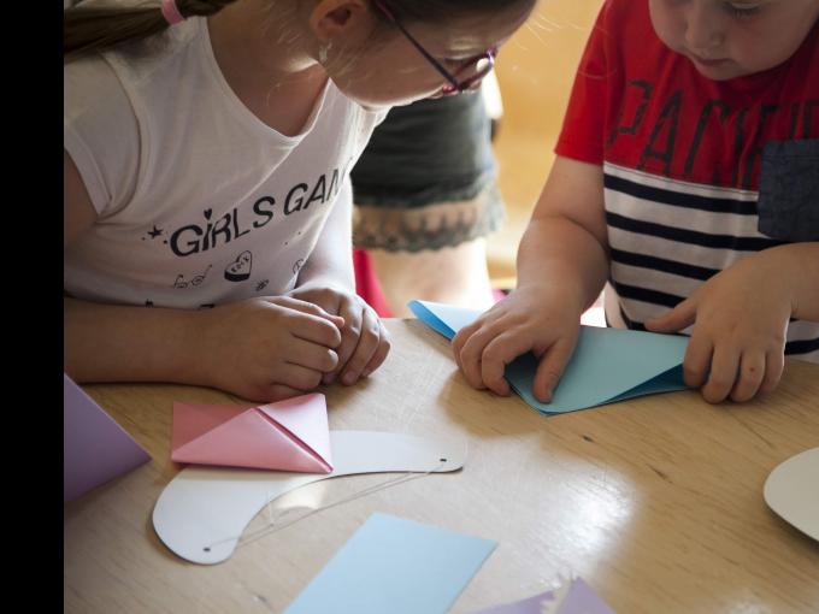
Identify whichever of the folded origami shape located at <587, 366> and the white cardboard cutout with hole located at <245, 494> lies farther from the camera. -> folded origami shape
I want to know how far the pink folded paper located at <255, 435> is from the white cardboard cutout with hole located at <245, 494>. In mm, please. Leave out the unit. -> 57
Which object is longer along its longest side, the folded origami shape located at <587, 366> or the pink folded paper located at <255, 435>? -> folded origami shape
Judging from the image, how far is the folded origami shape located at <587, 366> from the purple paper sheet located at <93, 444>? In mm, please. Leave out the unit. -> 343
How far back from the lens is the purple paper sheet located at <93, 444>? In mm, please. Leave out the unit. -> 906
